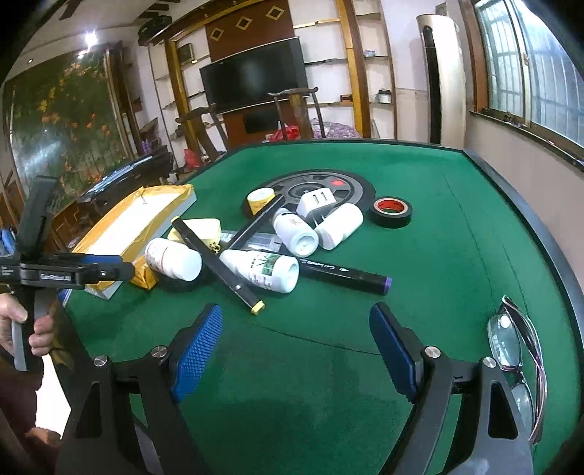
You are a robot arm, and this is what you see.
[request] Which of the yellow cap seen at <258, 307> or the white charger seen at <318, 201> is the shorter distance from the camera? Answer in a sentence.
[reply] Weighing the yellow cap seen at <258, 307> against the white charger seen at <318, 201> for camera distance, the nearer is the yellow cap.
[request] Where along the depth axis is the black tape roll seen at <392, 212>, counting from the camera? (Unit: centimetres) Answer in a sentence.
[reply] In camera coordinates, the black tape roll seen at <392, 212> has a depth of 28.7 cm.
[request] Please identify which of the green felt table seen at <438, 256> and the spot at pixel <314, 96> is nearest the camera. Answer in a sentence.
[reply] Between the green felt table seen at <438, 256> and the spot at pixel <314, 96>, the one more in the foreground is the green felt table seen at <438, 256>.
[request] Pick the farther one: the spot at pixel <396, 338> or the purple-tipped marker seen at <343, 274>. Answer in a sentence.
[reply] Of the spot at pixel <396, 338> and the purple-tipped marker seen at <343, 274>, the more remote from the camera is the purple-tipped marker seen at <343, 274>.
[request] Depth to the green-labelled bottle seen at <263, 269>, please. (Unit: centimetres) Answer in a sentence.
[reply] The depth of the green-labelled bottle seen at <263, 269> is 21.1 cm.
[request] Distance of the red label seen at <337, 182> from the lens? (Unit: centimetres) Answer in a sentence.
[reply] The camera's distance to the red label seen at <337, 182> comes out to 40.3 cm.
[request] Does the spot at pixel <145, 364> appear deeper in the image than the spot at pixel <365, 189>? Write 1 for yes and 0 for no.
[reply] 0
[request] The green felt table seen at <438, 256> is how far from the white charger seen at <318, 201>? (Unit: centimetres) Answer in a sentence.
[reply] In the real scene, the white charger seen at <318, 201> and the green felt table seen at <438, 256> are separated by 16.1 cm, point to point.
